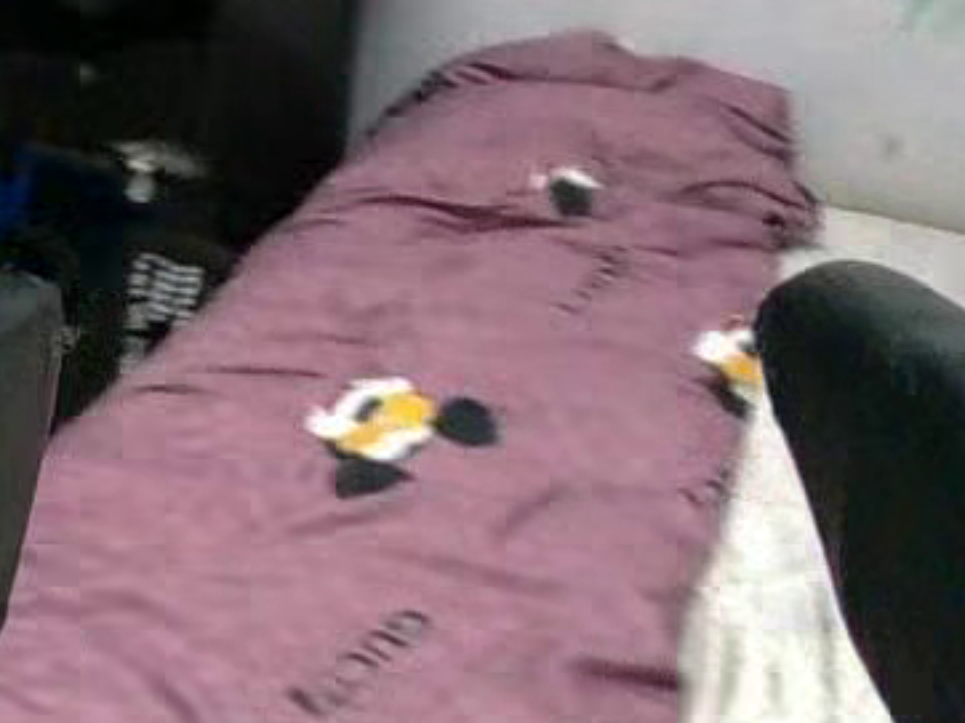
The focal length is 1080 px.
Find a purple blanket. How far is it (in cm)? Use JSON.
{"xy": [363, 558], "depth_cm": 66.2}
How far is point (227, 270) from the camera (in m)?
1.221
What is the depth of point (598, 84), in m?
1.266
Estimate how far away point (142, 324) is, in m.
1.238
